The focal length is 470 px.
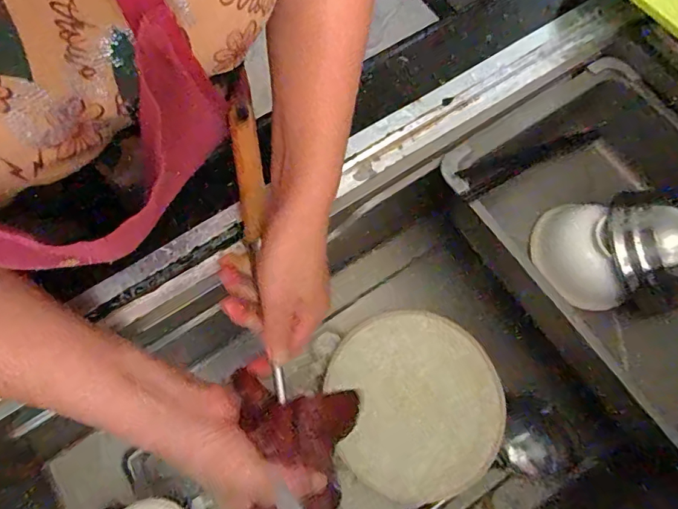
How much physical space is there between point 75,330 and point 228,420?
0.115m

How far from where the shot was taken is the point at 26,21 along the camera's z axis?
6.86 inches

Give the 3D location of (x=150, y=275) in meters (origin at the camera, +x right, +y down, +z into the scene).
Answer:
(-0.154, 0.017, 0.369)

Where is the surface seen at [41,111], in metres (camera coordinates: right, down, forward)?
(-0.129, -0.062, 0.190)

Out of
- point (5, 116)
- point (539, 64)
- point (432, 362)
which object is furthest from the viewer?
point (432, 362)

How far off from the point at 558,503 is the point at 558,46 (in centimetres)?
46.7

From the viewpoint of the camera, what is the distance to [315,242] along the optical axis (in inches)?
12.14

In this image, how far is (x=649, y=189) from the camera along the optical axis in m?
0.539

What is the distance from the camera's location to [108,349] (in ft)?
0.969

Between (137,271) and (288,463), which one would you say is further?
(137,271)

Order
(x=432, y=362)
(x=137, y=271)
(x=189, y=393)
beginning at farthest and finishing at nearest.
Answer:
1. (x=432, y=362)
2. (x=137, y=271)
3. (x=189, y=393)

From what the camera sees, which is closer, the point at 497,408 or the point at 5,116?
the point at 5,116

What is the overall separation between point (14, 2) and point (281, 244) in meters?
0.187

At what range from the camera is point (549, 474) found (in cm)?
51.2

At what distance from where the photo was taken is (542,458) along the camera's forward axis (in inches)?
20.39

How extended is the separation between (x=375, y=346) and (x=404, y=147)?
0.775ft

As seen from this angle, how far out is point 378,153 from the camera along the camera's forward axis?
0.432m

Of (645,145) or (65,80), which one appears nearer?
(65,80)

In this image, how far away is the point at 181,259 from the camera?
379mm

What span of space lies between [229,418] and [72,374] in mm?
103

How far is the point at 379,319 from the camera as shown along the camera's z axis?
0.563 metres

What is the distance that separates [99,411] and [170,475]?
26.9cm

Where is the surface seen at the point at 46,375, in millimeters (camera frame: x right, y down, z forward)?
(-179, 74, 273)
